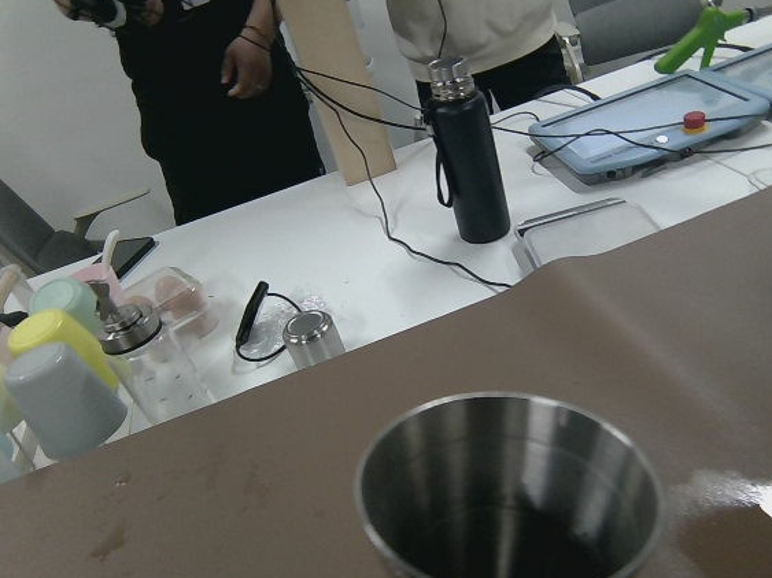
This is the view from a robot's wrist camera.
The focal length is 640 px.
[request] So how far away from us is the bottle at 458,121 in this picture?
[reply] About 746 millimeters.
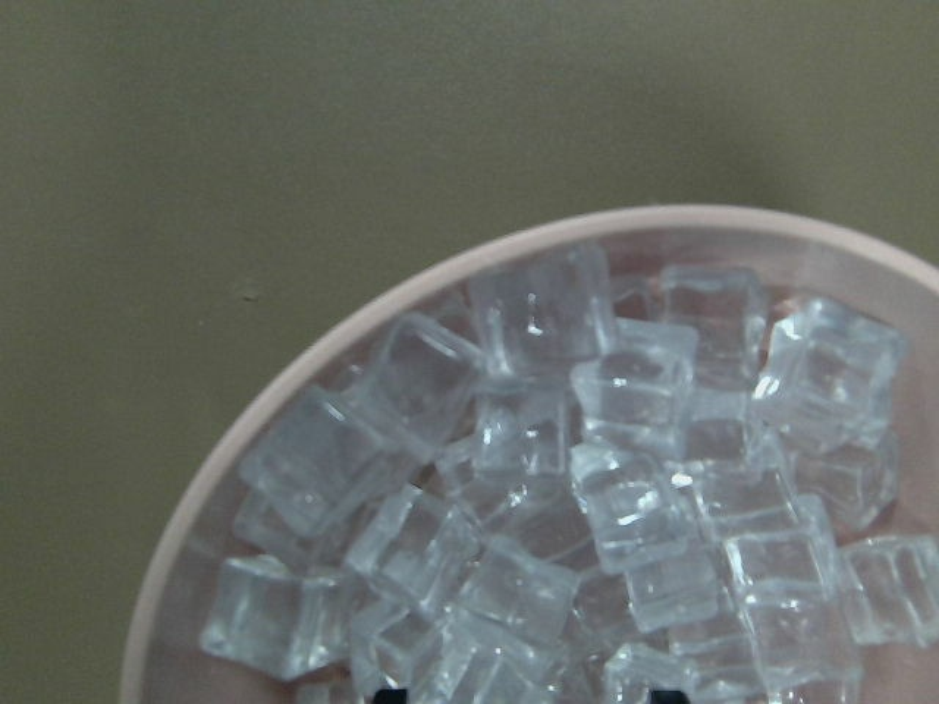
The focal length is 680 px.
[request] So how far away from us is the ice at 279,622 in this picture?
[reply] About 144 millimeters.
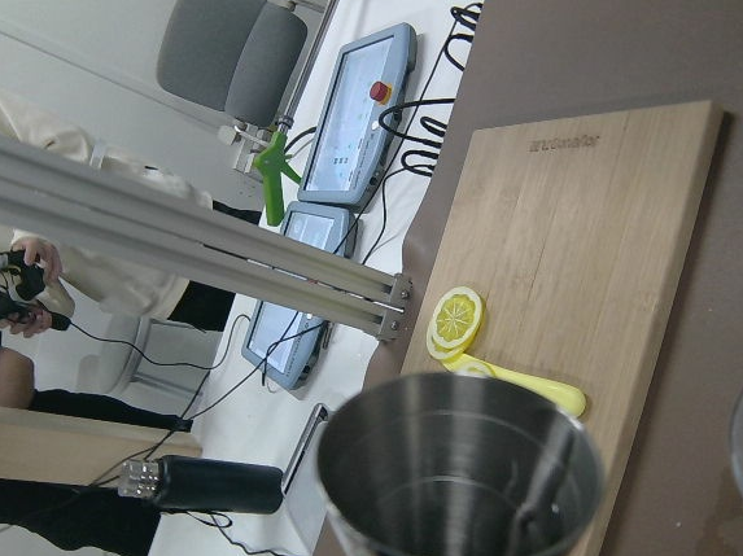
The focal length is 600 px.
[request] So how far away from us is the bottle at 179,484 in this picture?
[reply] About 820 millimeters.
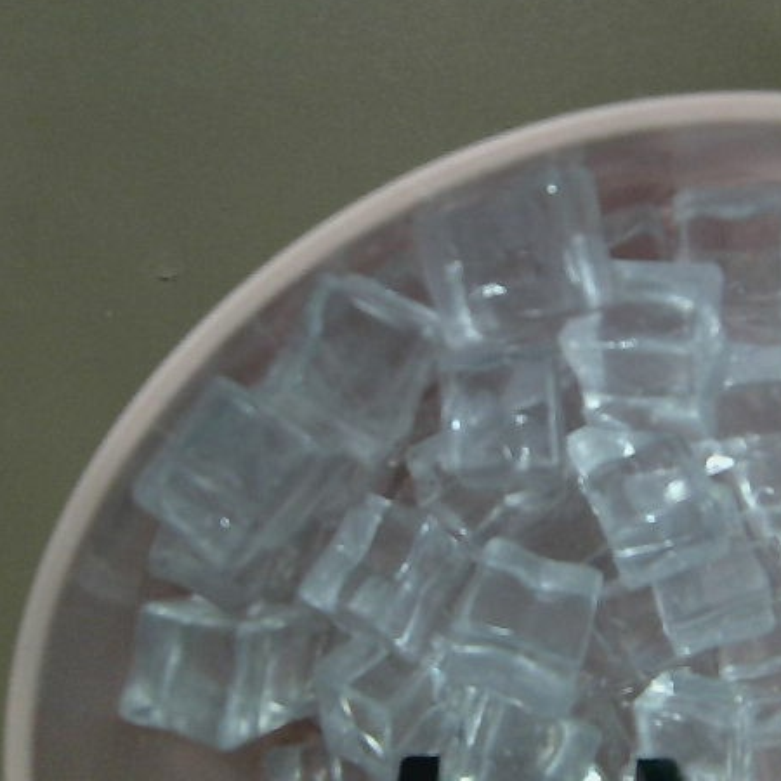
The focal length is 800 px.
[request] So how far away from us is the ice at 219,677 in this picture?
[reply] About 134 millimeters.
